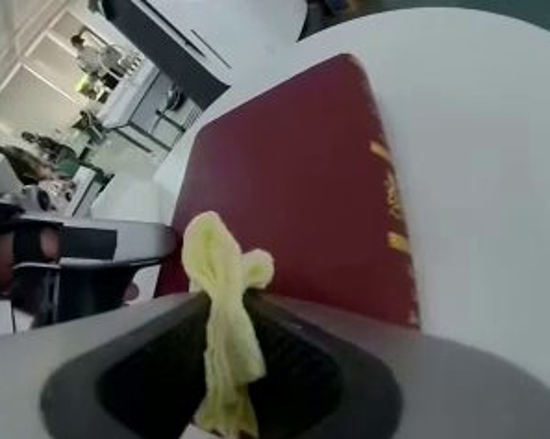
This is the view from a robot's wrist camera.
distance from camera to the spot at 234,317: 105mm
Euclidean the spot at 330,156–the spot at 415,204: 58mm
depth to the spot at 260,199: 167mm
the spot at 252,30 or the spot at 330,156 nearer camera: The spot at 330,156
